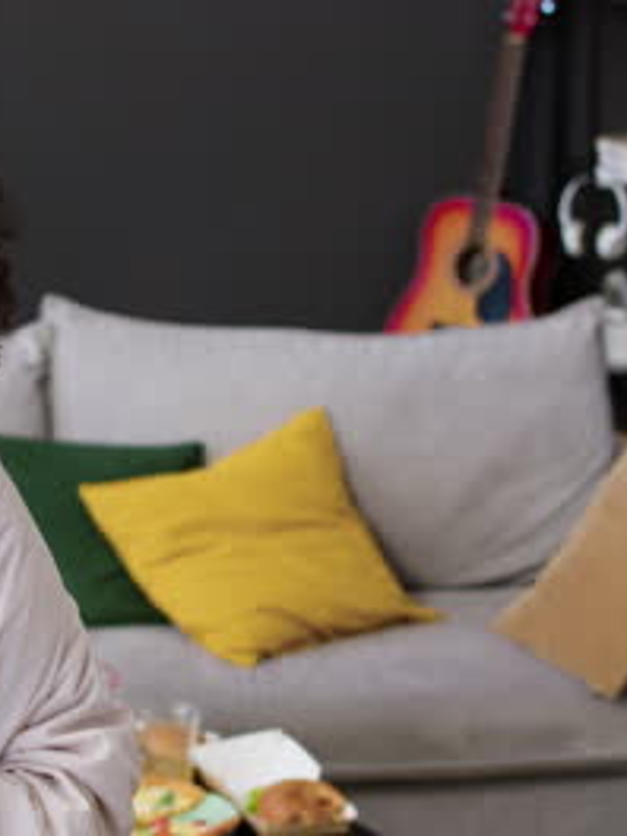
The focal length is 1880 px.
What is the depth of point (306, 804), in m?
2.44
